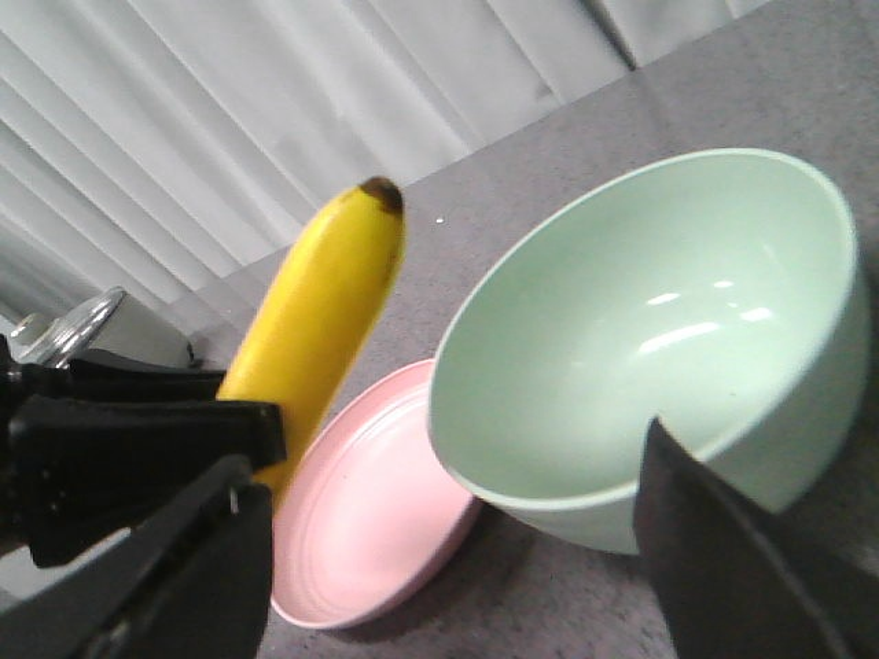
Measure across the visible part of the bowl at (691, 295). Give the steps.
Actual size ~ 18.5 cm
Edge pixels: (429, 422), (864, 292)
Apparent size = sqrt((864 - 429)**2 + (422 - 292)**2) = 454 px
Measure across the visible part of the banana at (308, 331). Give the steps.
Actual size ~ 3.8 cm
Edge pixels: (261, 306), (354, 356)
Apparent size = sqrt((354 - 261)**2 + (356 - 306)**2) = 106 px
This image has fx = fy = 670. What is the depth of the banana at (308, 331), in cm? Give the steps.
Distance from the camera = focal length * actual size / apparent size = 670 * 3.8 / 106 = 24.0 cm
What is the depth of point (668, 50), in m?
0.688
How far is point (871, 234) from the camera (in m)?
0.358
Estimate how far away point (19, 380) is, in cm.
23.9
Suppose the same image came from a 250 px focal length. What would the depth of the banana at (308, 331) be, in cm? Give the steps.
Distance from the camera = focal length * actual size / apparent size = 250 * 3.8 / 106 = 9.0 cm
